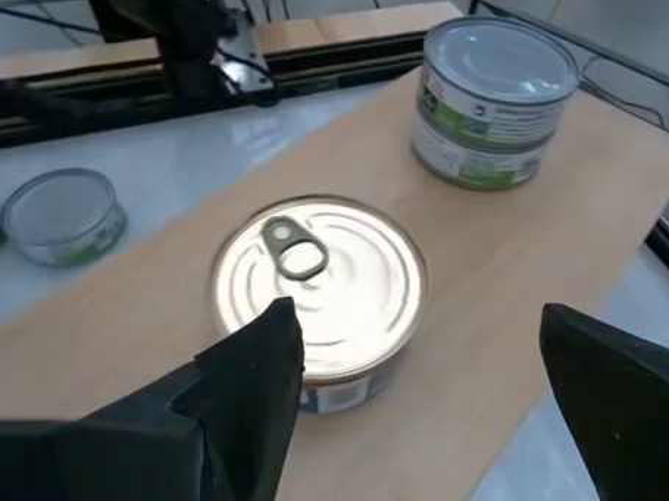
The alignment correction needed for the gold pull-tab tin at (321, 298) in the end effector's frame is 35 millimeters to the left and 28 millimeters down.
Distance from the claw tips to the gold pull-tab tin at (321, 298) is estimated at 79 millimeters.
